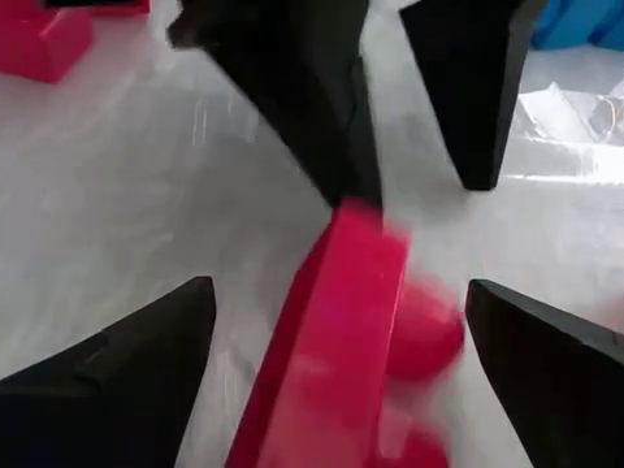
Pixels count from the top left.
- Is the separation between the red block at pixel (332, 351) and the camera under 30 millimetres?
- no
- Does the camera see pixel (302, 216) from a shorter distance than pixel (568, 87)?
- yes
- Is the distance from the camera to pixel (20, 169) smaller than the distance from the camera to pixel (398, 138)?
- yes
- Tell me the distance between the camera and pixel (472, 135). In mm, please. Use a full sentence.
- Pixel (472, 135) appears at a camera distance of 149 millimetres.
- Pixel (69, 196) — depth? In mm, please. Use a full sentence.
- The image puts pixel (69, 196) at a depth of 122 millimetres.
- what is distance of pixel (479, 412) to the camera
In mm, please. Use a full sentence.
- The estimated depth of pixel (479, 412) from the camera is 111 millimetres.
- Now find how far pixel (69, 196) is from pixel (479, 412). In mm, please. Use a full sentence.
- The estimated distance from pixel (69, 196) to pixel (479, 412) is 129 millimetres.
